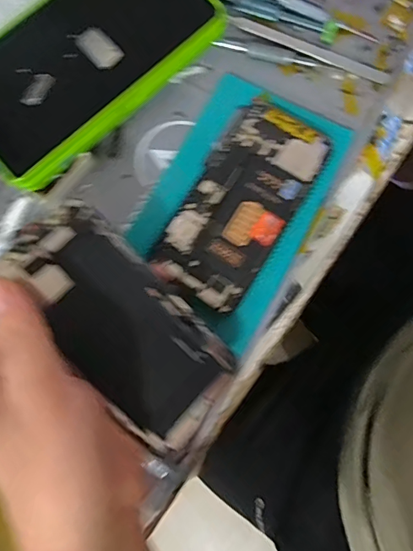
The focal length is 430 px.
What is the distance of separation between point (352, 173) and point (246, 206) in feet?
0.274

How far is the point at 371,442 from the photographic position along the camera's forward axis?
1.416ft

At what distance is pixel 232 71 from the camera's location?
1.028ft

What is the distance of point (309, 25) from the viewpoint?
30.6 centimetres

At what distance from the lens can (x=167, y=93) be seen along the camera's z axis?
321mm

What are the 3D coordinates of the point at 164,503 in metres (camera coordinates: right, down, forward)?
(-0.025, 0.140, 0.305)

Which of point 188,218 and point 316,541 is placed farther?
point 316,541

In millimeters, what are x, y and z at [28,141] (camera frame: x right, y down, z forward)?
(-150, -115, 365)

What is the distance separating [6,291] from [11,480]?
79mm

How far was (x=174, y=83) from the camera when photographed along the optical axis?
0.321 metres

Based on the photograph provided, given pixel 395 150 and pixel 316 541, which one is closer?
pixel 395 150

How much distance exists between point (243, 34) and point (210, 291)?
0.200m

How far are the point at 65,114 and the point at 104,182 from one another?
0.100 m

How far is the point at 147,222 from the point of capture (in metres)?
0.310

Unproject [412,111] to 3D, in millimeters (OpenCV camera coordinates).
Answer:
(160, -128, 308)

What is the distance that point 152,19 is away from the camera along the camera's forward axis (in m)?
0.333

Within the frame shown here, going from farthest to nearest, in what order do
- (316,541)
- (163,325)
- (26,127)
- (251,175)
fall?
(316,541), (26,127), (251,175), (163,325)

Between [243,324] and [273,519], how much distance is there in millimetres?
335

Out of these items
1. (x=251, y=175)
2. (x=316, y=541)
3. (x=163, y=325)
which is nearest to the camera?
(x=163, y=325)

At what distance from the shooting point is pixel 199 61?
318 millimetres

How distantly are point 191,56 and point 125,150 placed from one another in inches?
3.39

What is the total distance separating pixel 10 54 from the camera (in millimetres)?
328

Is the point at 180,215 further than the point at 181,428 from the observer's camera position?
Yes
